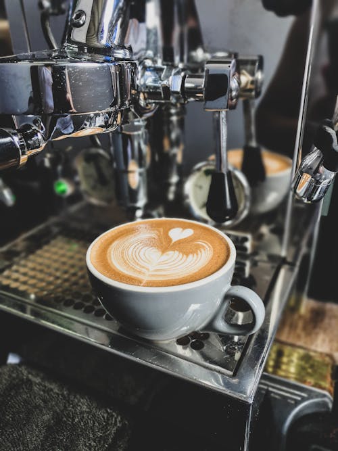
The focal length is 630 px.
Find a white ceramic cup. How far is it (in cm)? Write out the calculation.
Pixel: (176, 301)
Edge pixels: (99, 299), (263, 305)
Size in the image = sqrt((263 - 99)^2 + (305 - 299)^2) = 164 px
Real size: about 11.1 cm
Distance from the camera = focal length * real size / size in the image = 630 * 11.1 / 164 = 42.6 cm
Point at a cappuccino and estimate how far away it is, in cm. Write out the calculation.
Pixel: (159, 253)
Edge pixels: (89, 255), (228, 250)
Size in the image = sqrt((228 - 89)^2 + (255 - 250)^2) = 139 px
Real size: about 10.2 cm
Distance from the camera = focal length * real size / size in the image = 630 * 10.2 / 139 = 46.2 cm
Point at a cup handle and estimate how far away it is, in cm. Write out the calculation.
Pixel: (234, 328)
Edge pixels: (210, 331), (259, 297)
Size in the image = sqrt((259 - 210)^2 + (331 - 297)^2) = 60 px
Real size: about 4.1 cm
Distance from the camera = focal length * real size / size in the image = 630 * 4.1 / 60 = 43.0 cm
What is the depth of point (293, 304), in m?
0.630
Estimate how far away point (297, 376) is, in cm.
53.5
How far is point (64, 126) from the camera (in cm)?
41.6
